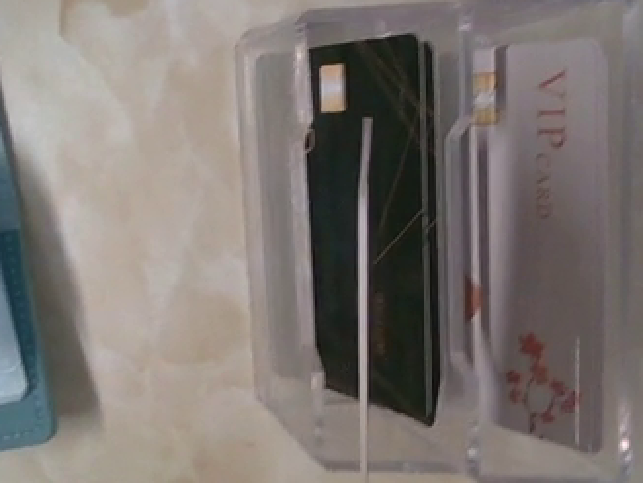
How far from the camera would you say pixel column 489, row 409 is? about 17.5 centimetres
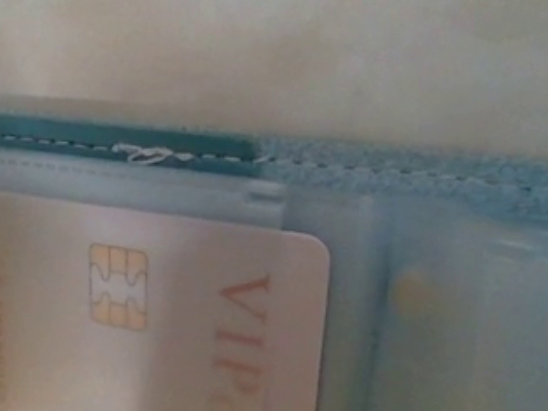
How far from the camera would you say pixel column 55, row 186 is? about 9.3 centimetres
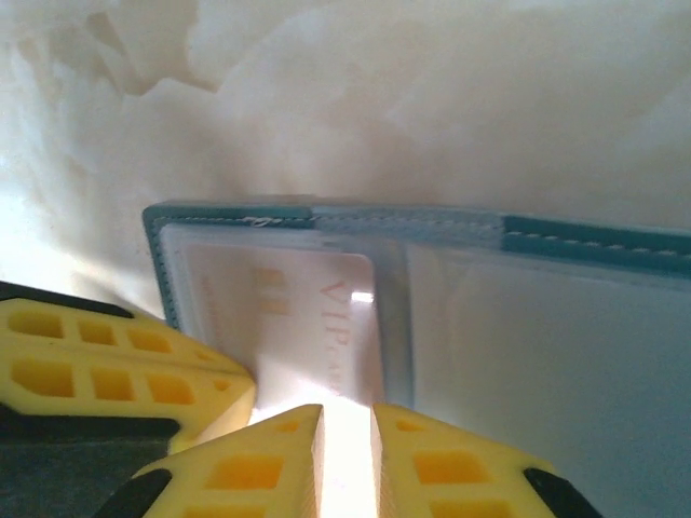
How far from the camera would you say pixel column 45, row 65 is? about 12.6 centimetres
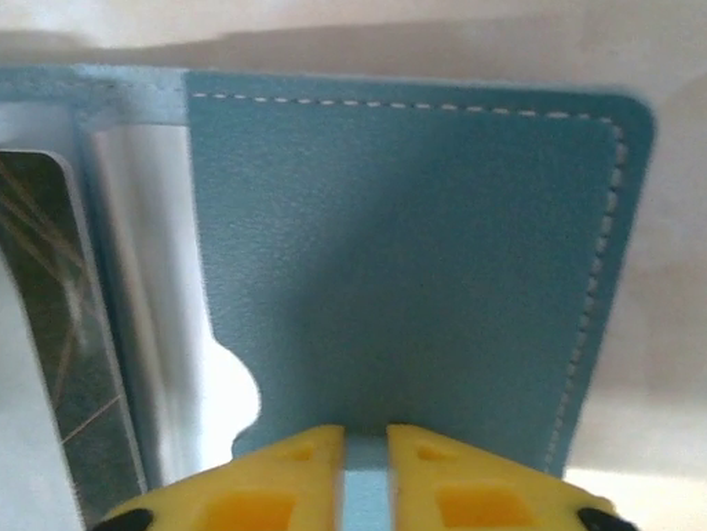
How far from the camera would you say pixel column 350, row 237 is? about 7.8 centimetres
